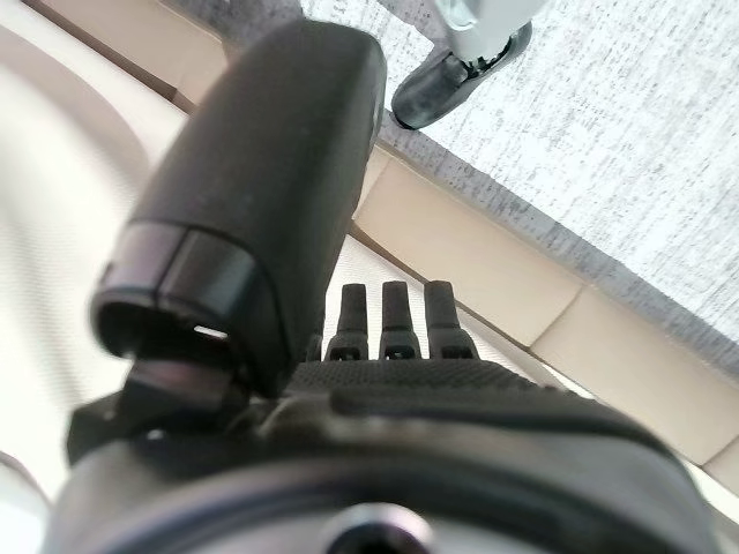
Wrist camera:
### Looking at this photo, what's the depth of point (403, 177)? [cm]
40.2 cm from the camera.

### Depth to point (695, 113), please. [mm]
472 mm or so.

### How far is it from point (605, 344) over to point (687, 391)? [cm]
Approximately 10.5 cm.

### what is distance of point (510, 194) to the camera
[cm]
Roughly 56.5 cm.

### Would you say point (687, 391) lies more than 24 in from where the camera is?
no

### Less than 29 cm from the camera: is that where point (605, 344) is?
no

